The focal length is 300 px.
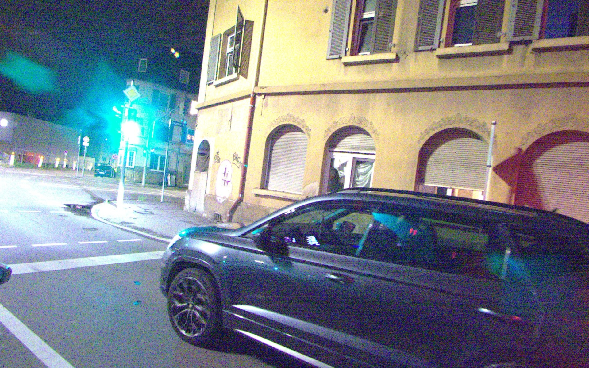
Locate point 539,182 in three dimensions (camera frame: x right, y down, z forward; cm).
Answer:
(468, -18, 581)

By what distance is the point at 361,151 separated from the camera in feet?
24.3

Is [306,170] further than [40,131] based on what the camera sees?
No

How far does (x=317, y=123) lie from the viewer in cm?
772

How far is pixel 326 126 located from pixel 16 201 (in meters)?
10.2

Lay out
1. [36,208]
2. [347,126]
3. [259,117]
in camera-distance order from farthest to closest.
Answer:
[36,208], [259,117], [347,126]

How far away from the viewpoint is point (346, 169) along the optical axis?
304 inches

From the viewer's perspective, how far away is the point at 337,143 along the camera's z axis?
25.2 ft

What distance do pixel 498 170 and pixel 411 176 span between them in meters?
1.62

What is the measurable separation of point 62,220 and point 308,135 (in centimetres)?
671

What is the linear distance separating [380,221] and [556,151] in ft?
18.3

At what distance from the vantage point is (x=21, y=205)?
366 inches

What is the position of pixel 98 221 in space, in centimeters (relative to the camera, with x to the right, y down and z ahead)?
(-548, 77, 840)

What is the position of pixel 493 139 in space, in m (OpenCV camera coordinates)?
(3.62, -0.93, 5.54)

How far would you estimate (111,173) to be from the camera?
127 feet

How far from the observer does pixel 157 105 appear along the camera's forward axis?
30.1 meters

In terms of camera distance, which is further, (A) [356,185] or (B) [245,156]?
(B) [245,156]

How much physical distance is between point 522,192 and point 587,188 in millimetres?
950

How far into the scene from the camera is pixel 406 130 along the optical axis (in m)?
6.74

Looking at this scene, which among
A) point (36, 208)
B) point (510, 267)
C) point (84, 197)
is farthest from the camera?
point (84, 197)

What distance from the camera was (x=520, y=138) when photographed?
5806 mm

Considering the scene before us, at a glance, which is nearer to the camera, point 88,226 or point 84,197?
point 88,226

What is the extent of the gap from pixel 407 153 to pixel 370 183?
4.01ft
